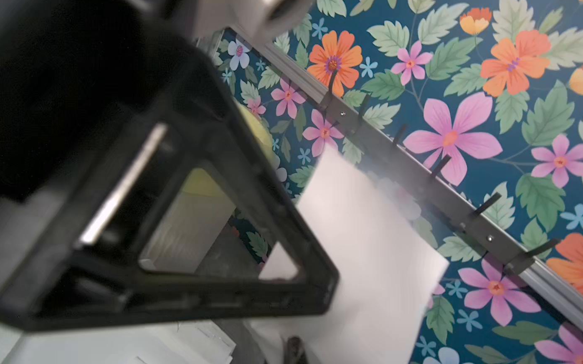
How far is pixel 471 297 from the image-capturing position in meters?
0.444

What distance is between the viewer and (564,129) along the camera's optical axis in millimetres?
375

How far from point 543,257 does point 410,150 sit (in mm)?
223

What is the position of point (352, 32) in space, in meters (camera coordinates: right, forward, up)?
(0.111, 0.538, 0.258)

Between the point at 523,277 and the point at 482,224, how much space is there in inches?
3.01

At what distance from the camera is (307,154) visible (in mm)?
603

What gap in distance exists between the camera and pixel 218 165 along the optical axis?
0.067 meters

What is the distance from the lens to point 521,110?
399 millimetres

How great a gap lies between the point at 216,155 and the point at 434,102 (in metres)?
0.478

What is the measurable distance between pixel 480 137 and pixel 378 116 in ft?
0.516

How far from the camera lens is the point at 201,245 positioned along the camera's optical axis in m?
0.454

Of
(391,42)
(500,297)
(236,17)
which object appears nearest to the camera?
(236,17)

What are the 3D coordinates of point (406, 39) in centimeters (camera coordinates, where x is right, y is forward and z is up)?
(18.9, 48.4, 21.8)

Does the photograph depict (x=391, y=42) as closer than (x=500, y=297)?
No

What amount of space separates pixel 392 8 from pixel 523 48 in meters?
0.202

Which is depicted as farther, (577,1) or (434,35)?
(434,35)

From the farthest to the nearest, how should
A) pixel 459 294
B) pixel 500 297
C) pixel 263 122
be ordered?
1. pixel 263 122
2. pixel 459 294
3. pixel 500 297

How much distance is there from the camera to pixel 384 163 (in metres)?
0.481

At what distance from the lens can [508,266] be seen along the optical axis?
14.97 inches

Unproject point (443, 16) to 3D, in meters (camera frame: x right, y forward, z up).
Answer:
(0.231, 0.451, 0.236)

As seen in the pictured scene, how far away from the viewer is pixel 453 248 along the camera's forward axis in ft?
1.494

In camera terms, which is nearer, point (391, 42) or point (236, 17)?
point (236, 17)

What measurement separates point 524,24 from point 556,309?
1.180 feet
